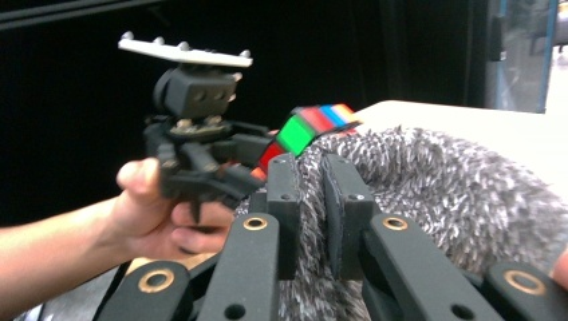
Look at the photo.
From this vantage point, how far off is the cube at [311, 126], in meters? About 0.134 m
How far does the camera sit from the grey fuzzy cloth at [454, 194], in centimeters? About 9.9 cm
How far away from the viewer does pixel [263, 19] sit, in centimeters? About 111.3 cm
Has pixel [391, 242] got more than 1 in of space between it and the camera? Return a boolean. True
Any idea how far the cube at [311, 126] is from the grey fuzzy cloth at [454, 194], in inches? About 2.5 in
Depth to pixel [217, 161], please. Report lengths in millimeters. About 221 mm
